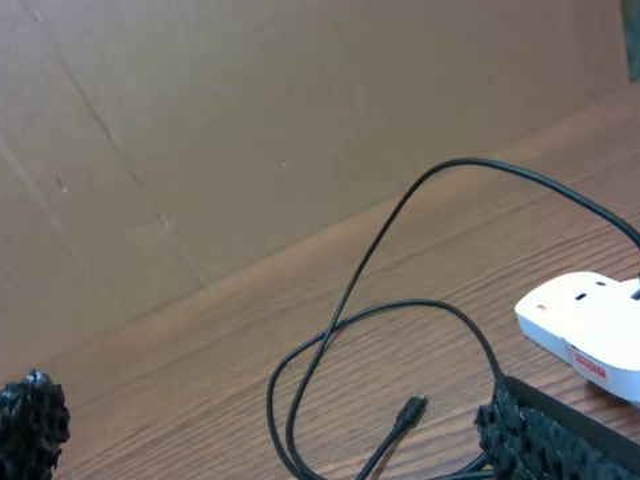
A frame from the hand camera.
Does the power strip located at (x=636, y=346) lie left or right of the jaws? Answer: Right.
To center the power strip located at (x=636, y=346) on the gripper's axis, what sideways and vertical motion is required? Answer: Right 18.1 cm, down 7.0 cm.
